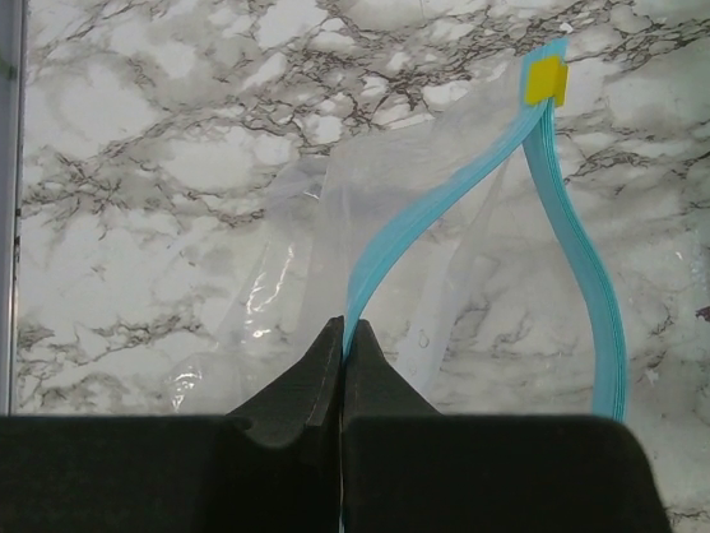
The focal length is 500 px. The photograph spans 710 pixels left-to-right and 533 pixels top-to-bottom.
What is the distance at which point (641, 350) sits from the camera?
0.283 m

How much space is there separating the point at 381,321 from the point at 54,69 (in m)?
0.381

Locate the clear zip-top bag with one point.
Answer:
[395, 228]

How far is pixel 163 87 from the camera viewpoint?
415 mm

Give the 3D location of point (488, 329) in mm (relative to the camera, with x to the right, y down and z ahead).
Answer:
(84, 40, 311)

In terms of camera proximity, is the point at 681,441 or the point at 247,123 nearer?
the point at 681,441

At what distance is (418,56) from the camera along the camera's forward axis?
0.347 meters

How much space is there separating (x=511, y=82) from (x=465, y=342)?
172 mm

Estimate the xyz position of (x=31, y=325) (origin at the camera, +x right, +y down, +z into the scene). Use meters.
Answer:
(-0.275, 0.050, 0.430)

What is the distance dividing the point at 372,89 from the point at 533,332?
0.199 m

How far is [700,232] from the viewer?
0.280m

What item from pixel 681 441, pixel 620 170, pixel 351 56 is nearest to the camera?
pixel 681 441

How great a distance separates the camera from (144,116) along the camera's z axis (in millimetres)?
417

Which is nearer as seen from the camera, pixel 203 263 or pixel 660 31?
pixel 660 31

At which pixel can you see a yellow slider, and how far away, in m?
(544, 78), 0.145 m

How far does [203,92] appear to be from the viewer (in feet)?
1.317

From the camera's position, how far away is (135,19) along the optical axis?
43.3cm

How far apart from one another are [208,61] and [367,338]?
1.163 feet

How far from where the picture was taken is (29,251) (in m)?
0.440
